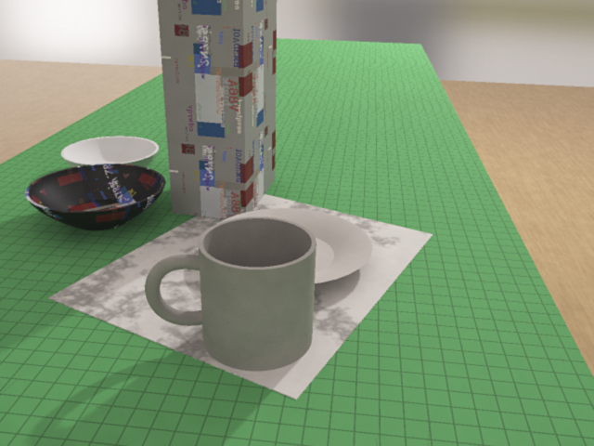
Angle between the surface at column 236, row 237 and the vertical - 0°
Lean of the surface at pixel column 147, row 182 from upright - 42°
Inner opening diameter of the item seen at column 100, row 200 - 0.127 m
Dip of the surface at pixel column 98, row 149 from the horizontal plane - 51°
